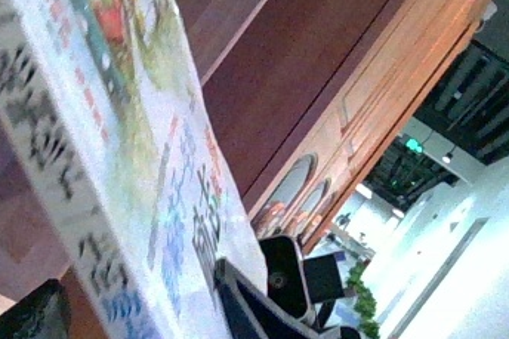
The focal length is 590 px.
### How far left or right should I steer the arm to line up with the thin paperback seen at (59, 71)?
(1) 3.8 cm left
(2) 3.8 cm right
1

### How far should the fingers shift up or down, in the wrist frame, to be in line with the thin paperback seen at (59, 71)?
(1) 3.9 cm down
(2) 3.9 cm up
2

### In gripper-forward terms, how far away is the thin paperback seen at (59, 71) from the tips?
0.9 cm

